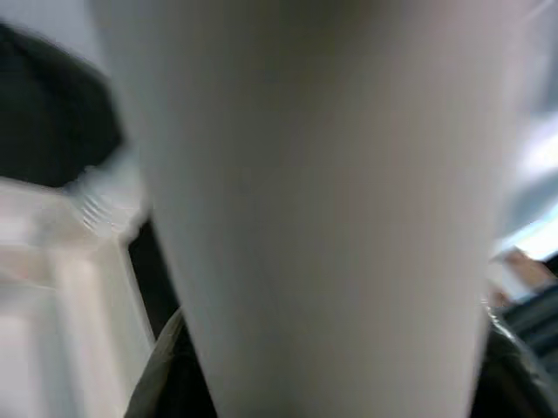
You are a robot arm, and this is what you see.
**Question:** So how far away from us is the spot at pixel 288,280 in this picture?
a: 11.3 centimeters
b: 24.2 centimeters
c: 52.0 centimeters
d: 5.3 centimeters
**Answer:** d: 5.3 centimeters

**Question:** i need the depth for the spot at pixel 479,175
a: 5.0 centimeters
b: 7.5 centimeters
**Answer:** a: 5.0 centimeters

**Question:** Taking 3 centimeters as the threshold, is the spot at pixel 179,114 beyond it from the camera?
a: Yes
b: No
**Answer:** a: Yes

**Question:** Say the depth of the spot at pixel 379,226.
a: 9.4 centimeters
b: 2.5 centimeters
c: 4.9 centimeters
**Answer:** c: 4.9 centimeters

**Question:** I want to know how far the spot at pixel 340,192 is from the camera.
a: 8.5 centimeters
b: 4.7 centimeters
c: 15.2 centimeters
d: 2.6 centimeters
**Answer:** b: 4.7 centimeters

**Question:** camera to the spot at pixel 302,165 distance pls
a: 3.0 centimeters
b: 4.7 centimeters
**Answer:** b: 4.7 centimeters

